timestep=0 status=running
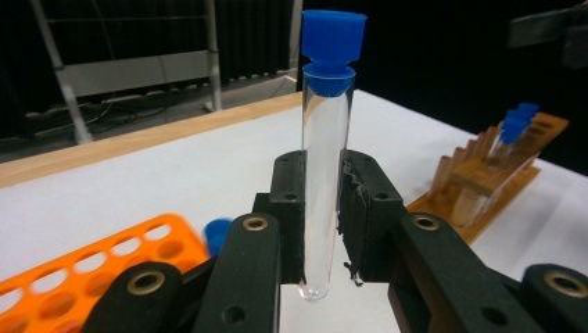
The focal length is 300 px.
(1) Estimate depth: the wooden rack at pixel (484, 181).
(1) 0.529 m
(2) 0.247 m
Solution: (2) 0.247 m
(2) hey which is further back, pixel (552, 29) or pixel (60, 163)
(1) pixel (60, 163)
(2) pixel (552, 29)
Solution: (1) pixel (60, 163)
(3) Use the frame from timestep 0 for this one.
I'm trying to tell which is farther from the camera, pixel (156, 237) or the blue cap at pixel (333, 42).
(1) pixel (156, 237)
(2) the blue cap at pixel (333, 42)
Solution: (1) pixel (156, 237)
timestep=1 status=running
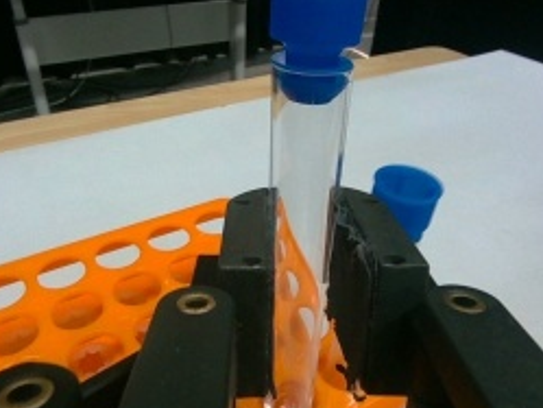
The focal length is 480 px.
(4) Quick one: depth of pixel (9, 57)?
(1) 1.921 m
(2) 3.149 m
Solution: (1) 1.921 m
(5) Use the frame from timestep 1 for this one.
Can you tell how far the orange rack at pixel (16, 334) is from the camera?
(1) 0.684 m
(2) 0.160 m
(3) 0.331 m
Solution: (2) 0.160 m
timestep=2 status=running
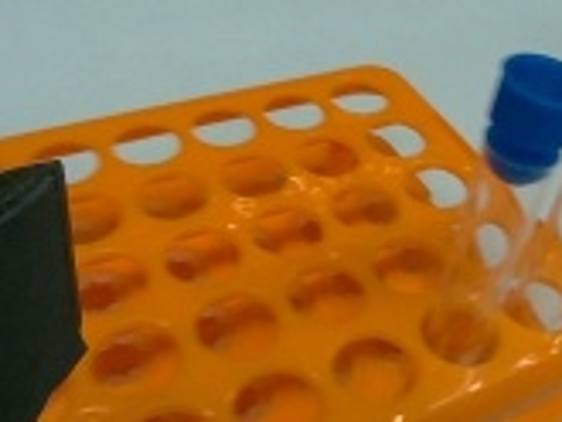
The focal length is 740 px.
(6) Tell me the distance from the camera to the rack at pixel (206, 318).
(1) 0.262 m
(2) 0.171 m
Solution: (2) 0.171 m
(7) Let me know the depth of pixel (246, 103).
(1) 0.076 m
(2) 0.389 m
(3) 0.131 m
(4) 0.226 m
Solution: (4) 0.226 m
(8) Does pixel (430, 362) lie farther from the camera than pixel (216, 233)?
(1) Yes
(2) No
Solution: (2) No
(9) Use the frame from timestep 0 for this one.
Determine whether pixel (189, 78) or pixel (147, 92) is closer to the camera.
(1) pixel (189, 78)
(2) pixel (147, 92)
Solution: (1) pixel (189, 78)
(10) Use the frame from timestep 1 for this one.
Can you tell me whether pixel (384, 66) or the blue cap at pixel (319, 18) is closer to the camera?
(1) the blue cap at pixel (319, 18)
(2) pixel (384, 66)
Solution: (1) the blue cap at pixel (319, 18)
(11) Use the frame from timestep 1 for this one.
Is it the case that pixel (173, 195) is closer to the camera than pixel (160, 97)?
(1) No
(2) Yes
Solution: (2) Yes
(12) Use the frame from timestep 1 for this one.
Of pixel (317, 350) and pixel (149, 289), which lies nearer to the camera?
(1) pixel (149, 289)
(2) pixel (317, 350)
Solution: (2) pixel (317, 350)
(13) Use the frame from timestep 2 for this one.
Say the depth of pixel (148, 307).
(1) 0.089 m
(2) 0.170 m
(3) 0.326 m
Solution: (2) 0.170 m
